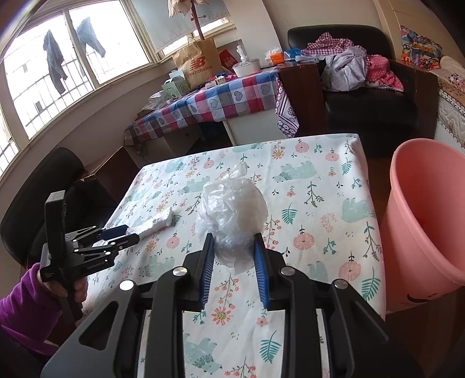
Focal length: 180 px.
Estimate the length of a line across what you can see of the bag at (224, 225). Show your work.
Actual size ≈ 5.2 cm
Opposite edges: (199, 239), (266, 204)
Size in the image = sqrt((266 - 199)^2 + (239 - 204)^2) = 76 px
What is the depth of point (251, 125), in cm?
100.1
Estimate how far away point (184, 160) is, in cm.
39.6
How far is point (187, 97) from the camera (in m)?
0.979
